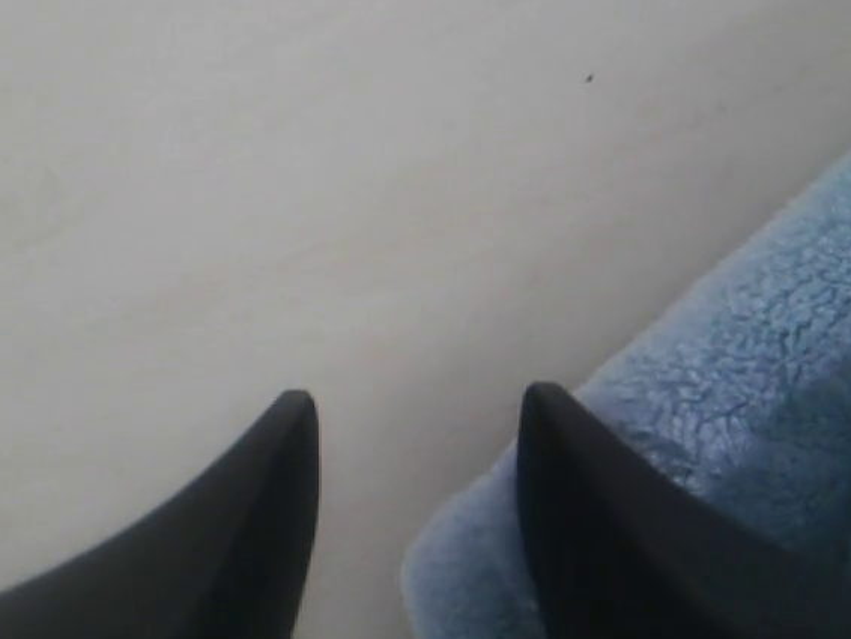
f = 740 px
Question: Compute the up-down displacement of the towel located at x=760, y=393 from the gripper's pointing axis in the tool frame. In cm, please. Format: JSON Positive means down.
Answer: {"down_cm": -1.4}

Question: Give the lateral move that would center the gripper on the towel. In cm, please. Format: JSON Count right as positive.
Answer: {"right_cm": 5.1}

